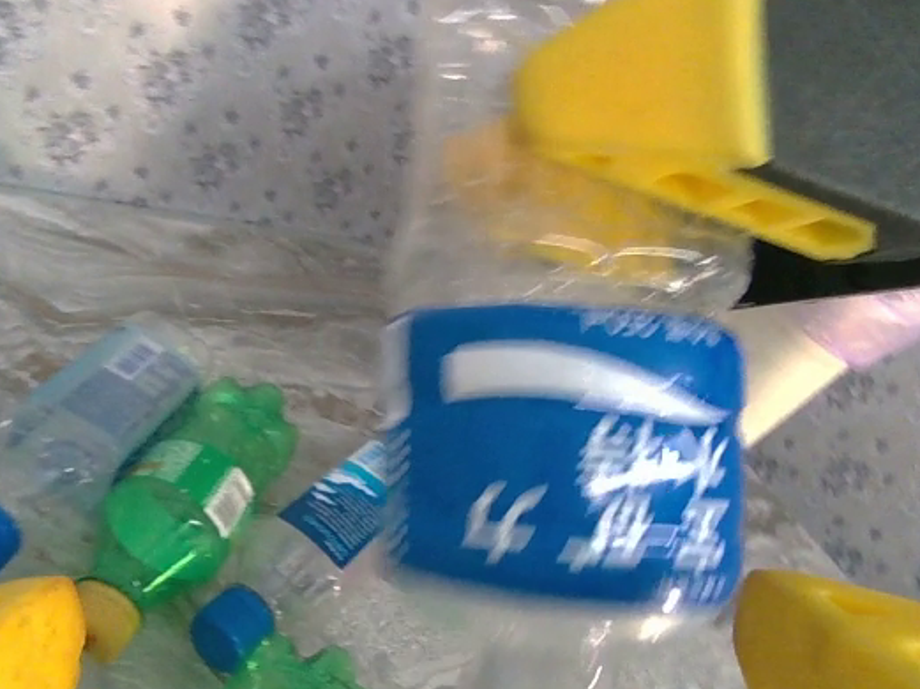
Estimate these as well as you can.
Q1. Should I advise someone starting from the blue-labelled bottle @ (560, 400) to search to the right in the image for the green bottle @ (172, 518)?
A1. no

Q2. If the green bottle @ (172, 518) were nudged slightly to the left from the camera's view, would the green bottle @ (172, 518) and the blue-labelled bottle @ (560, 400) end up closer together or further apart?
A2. further apart

